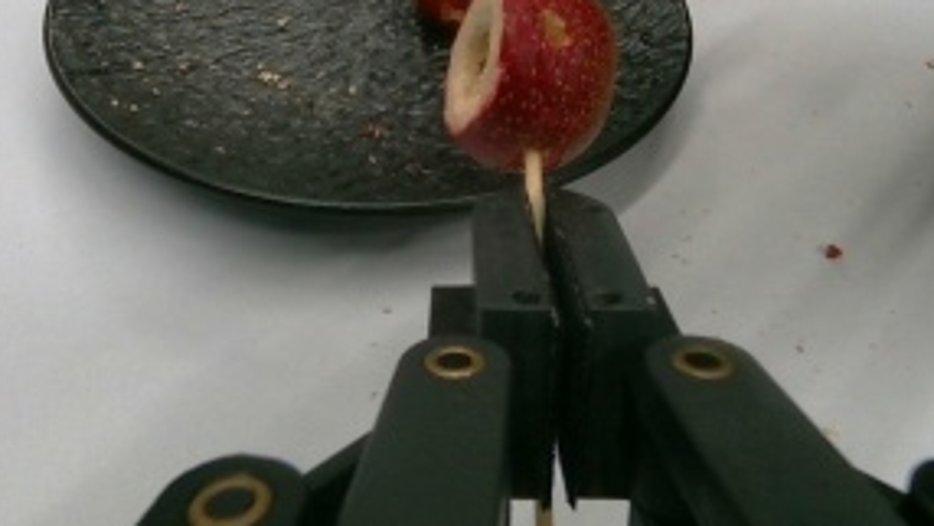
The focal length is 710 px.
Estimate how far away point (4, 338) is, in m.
0.17
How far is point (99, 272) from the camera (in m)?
0.18
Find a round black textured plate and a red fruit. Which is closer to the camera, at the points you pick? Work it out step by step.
Round black textured plate: at (249, 60), depth ≈ 22.5 cm
Red fruit: at (533, 57), depth ≈ 9.8 cm
Depths: 9.8 < 22.5
Closer to the camera: red fruit
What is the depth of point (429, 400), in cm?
6.5
